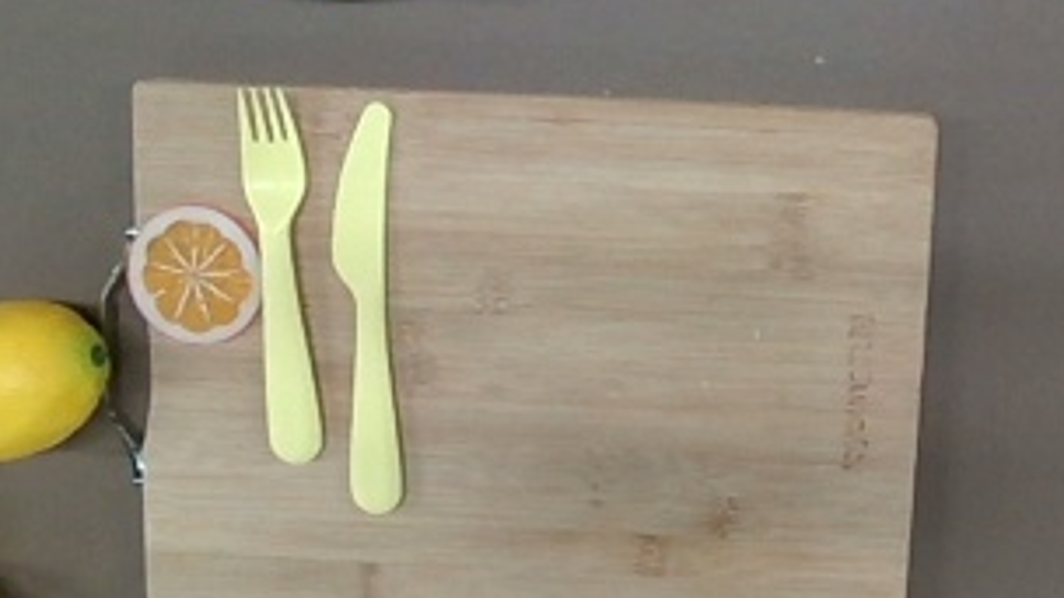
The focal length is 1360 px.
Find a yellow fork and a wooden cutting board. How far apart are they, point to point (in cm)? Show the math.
Yellow fork: pixel (264, 113), depth ≈ 54.9 cm
Wooden cutting board: pixel (659, 305), depth ≈ 56.3 cm
Offset in the image plane ≈ 17.8 cm
Depth offset = 56.3 - 54.9 = 1.4 cm
Total distance = sqrt(offset in the image plane^2 + depth offset^2) = sqrt(17.8^2 + 1.4^2) = 17.9 cm
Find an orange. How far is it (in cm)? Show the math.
Position in the image: (194, 264)
Edges: (192, 208), (192, 340)
Size in pixels = 340 - 208 = 132 px
True size ≈ 5.6 cm
Distance from the camera = focal length * true size / size in pixels = 1360 * 5.6 / 132 = 57.7 cm
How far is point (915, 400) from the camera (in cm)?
57.0
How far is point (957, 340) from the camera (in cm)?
57.7
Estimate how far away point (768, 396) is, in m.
0.570
